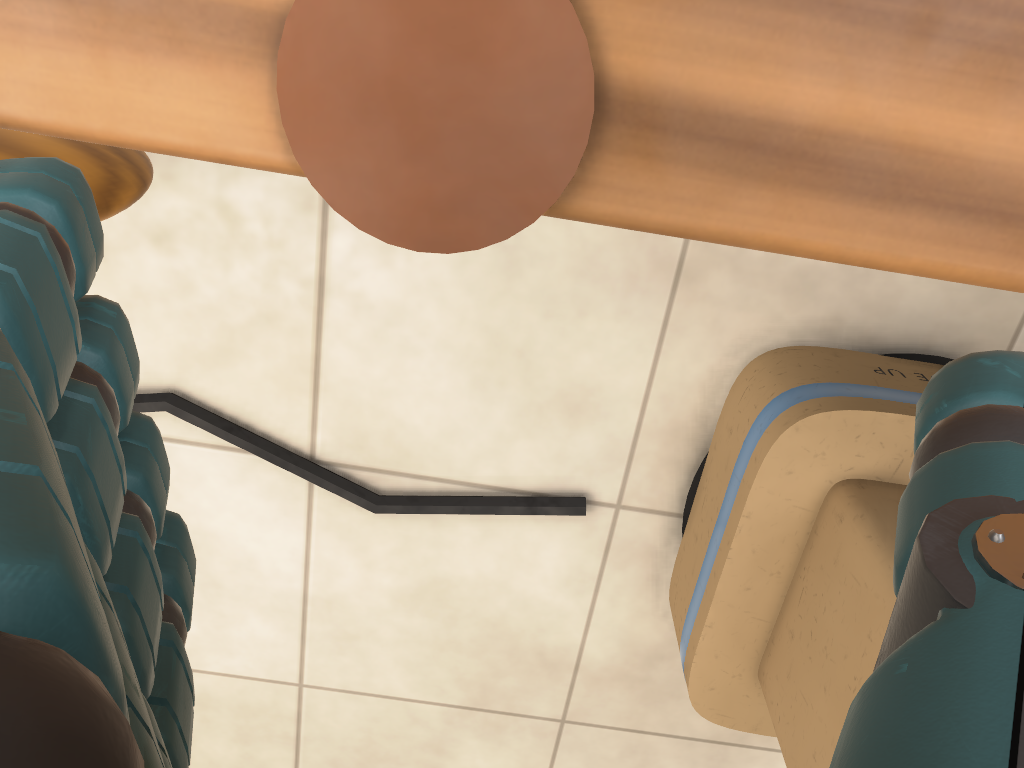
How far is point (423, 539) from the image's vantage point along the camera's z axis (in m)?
1.216

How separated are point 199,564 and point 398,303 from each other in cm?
55.2

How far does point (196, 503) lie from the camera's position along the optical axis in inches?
47.27

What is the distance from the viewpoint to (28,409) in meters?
0.077

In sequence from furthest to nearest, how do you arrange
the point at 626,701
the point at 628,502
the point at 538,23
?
the point at 626,701, the point at 628,502, the point at 538,23

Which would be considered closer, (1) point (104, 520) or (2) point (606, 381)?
(1) point (104, 520)

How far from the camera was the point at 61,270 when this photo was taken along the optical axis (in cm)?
12.2

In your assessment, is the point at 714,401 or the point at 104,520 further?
the point at 714,401

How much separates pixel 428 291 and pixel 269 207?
0.222 meters

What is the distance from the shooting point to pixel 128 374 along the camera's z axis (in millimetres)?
160

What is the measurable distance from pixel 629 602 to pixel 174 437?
0.726m

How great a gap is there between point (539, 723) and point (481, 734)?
0.344 feet

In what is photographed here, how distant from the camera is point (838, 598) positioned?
2.806ft

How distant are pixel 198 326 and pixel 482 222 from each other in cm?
92.7

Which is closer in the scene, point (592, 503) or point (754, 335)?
point (754, 335)

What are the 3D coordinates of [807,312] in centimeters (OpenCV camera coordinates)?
(38.1, -9.2, 103.7)

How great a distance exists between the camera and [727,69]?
0.740 ft

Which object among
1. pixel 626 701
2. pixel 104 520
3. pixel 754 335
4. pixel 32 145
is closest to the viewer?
pixel 104 520

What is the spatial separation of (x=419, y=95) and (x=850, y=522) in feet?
2.557

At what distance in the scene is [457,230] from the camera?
0.799ft

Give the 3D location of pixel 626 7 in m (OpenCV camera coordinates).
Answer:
(0.031, -0.103, 0.220)

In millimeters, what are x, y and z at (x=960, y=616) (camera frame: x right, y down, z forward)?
(56, 29, 101)

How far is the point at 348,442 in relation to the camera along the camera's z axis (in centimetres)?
114.5
